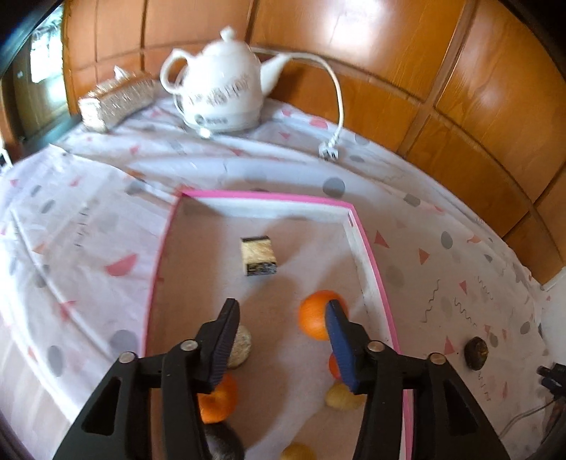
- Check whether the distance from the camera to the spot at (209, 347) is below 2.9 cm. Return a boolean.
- false
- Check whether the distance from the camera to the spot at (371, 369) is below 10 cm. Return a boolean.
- true
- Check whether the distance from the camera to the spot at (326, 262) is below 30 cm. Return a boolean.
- true
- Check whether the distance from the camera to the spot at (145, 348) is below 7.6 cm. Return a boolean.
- false
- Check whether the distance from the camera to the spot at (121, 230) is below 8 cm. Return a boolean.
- false
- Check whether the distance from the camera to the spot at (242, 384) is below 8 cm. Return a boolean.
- false
